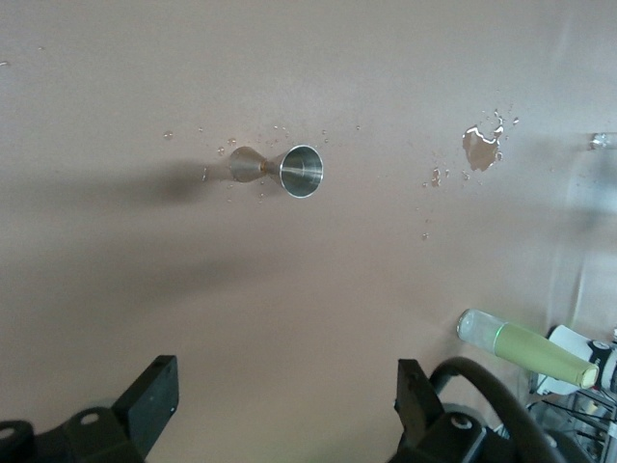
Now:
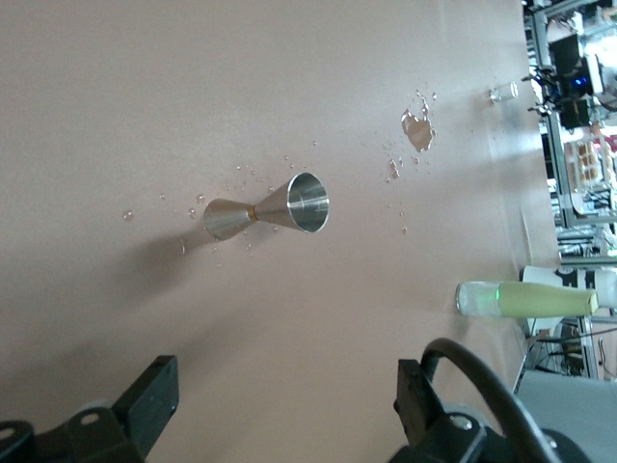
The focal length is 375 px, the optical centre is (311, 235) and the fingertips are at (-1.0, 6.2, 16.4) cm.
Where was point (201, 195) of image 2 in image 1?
[234, 139]
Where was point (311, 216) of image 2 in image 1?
[304, 185]
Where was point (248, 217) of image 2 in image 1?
[259, 169]
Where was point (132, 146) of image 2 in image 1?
[189, 81]
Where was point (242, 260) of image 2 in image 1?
[251, 204]
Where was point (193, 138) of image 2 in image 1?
[243, 90]
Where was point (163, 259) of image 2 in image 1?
[185, 179]
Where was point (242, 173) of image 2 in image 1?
[277, 132]
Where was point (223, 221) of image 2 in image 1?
[242, 166]
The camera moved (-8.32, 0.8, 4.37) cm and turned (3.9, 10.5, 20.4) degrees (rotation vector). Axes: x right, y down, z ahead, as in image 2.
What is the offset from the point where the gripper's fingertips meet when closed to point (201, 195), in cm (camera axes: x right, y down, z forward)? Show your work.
Same point in image 1: (234, 139)
Lens distortion: small
With the camera's turn undone = (234, 139) rotated by (-3.9, -10.5, -20.4) degrees = (135, 207)
Disparity in x = 135 − 201 = -66 px
Pixels from centre = 135 − 311 = -176 px
Depth = (focal length × move right − pixels from centre × move ahead) / disparity = (375 × (-8.32) − (-176) × 4.37) / (-66) = (-3120 − (-769.12)) / (-66) = -2350.88 / (-66) = 35.6 cm
Right of the camera = (x − centre x) × depth / focal length = (201 − 311) × 35.6 / 375 = -10.4 cm
Down from the camera = (y − centre y) × depth / focal length = (195 − 235) × 35.6 / 375 = -3.8 cm
From the fingertips = (right, down, depth) − fingertips = (-10.4, -3.8, 35.6) − (-1.0, 6.2, 16.4) = (-9.4, -10.0, 19.2) cm
Would closing now pinch that exact spot? no
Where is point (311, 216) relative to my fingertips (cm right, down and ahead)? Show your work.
Same point in image 1: (304, 185)
Lens distortion: small
With the camera's turn undone = (304, 185) rotated by (-3.9, -10.5, -20.4) degrees = (223, 227)
Disparity in x = 223 − 311 = -88 px
Pixels from centre = 223 − 311 = -88 px
Depth = (focal length × move right − pixels from centre × move ahead) / disparity = (375 × (-8.32) − (-88) × 4.37) / (-88) = (-3120 − (-384.56)) / (-88) = -2735.44 / (-88) = 31.1 cm
Right of the camera = (x − centre x) × depth / focal length = (311 − 311) × 31.1 / 375 = 0.0 cm
Down from the camera = (y − centre y) × depth / focal length = (216 − 235) × 31.1 / 375 = -1.6 cm
From the fingertips = (right, down, depth) − fingertips = (0.0, -1.6, 31.1) − (-1.0, 6.2, 16.4) = (1.0, -7.8, 14.7) cm
Would closing now pinch that exact spot? no
